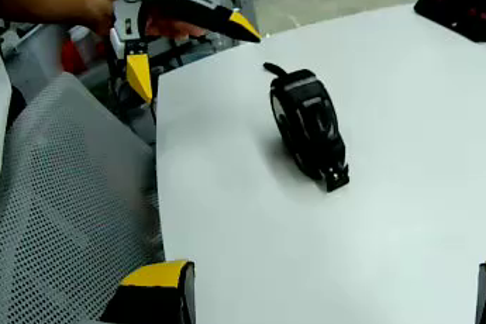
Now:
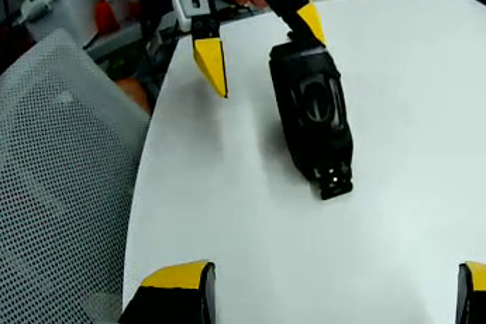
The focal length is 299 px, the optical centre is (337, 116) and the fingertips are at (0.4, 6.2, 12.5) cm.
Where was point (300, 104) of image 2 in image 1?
[306, 120]
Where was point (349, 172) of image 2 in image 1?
[345, 168]
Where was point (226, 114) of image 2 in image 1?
[227, 139]
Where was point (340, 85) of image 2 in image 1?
[331, 104]
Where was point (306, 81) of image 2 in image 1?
[308, 102]
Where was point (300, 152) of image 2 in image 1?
[306, 158]
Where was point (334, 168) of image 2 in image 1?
[333, 167]
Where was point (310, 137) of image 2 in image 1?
[315, 145]
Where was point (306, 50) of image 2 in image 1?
[302, 79]
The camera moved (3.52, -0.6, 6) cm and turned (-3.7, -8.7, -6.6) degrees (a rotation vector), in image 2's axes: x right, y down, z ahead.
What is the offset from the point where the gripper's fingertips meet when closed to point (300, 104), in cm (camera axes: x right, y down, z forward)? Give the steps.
Match in image 1: (306, 120)
Lens distortion: small
Without the rotation = (306, 120) rotated by (3.7, 8.7, 6.6) degrees = (352, 100)
Shift in x = 352 − 300 = 52 px
Pixels from centre = 352 − 337 = 15 px
Depth = (focal length × move right − pixels from centre × move ahead) ÷ shift = (299 × 3.52 − 15 × 6) ÷ 52 = (1052.48 − 90) ÷ 52 = 962.48 ÷ 52 = 18.5 cm
Right of the camera = (x − centre x) × depth ÷ focal length = (300 − 337) × 18.5 ÷ 299 = -2.3 cm
Down from the camera = (y − centre y) × depth ÷ focal length = (104 − 116) × 18.5 ÷ 299 = -0.7 cm
From the fingertips = (right, down, depth) − fingertips = (-2.3, -0.7, 18.5) − (0.4, 6.2, 12.5) = (-2.7, -6.9, 6.0) cm
Between the fingers? no
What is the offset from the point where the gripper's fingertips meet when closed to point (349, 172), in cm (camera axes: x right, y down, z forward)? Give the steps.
Match in image 1: (345, 168)
Lens distortion: small
Without the rotation = (345, 168) rotated by (3.7, 8.7, 6.6) degrees = (386, 152)
Shift in x = 386 − 349 = 37 px
Pixels from centre = 386 − 337 = 49 px
Depth = (focal length × move right − pixels from centre × move ahead) ÷ shift = (299 × 3.52 − 49 × 6) ÷ 37 = (1052.48 − 294) ÷ 37 = 758.48 ÷ 37 = 20.5 cm
Right of the camera = (x − centre x) × depth ÷ focal length = (349 − 337) × 20.5 ÷ 299 = 0.8 cm
Down from the camera = (y − centre y) × depth ÷ focal length = (172 − 116) × 20.5 ÷ 299 = 3.8 cm
From the fingertips = (right, down, depth) − fingertips = (0.8, 3.8, 20.5) − (0.4, 6.2, 12.5) = (0.4, -2.4, 8.0) cm
Between the fingers? no
